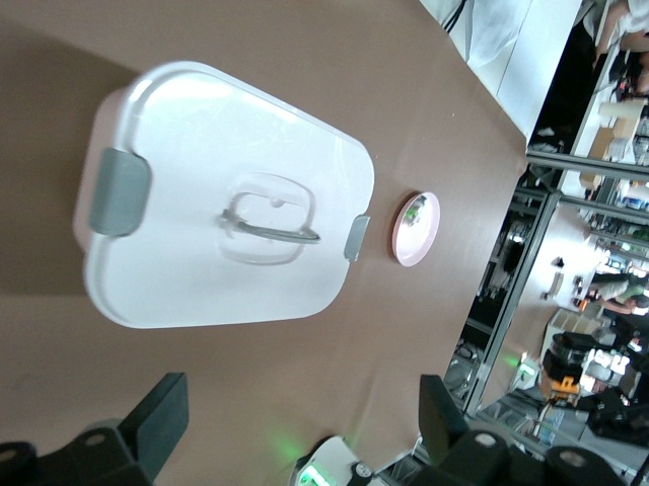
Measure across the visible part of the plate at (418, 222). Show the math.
Real span ~ 18.2 cm
Opposite edges: (403, 265), (428, 192)
Span in the image = sqrt((428 - 403)**2 + (265 - 192)**2) = 77 px
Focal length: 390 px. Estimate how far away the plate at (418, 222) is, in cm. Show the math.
Depth = focal length * real span / span in the image = 390 * 18.2 / 77 = 92.2 cm
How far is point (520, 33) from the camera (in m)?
1.05
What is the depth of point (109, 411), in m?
0.52
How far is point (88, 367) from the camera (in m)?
0.48
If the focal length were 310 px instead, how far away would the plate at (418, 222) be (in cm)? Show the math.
Depth = focal length * real span / span in the image = 310 * 18.2 / 77 = 73.3 cm
